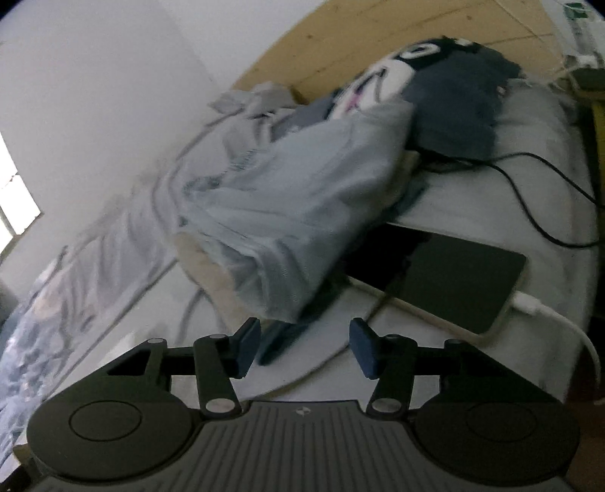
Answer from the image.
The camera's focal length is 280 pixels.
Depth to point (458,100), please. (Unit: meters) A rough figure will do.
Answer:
Around 0.28 m.
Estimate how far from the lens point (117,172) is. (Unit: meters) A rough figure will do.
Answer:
Around 1.14 m.
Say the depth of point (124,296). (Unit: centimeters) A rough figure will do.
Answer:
Around 66 cm.
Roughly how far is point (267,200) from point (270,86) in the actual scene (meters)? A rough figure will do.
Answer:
Around 0.76 m.
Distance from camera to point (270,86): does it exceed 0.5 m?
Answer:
Yes.
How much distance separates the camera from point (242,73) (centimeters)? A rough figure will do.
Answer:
Around 107 cm.
